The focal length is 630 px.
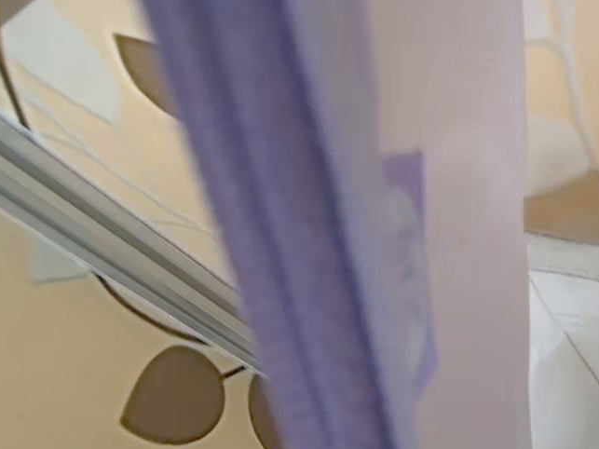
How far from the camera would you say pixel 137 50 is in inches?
14.83

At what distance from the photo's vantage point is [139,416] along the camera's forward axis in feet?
1.50

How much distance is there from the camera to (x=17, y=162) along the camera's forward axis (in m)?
0.43

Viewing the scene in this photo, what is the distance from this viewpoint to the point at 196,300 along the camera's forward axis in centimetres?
50.5

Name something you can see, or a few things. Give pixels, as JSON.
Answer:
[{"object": "pencil pouch", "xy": [398, 163]}]

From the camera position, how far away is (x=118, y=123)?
1.372 feet

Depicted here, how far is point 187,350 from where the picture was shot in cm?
51.3

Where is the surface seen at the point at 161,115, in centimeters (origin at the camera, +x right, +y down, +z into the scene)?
(-7.4, -5.5, 40.6)

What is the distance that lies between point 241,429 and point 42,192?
0.723 ft

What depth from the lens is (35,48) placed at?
389mm

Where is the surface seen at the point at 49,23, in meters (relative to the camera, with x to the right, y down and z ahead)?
(-0.120, -0.091, 0.376)

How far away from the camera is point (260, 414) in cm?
54.5
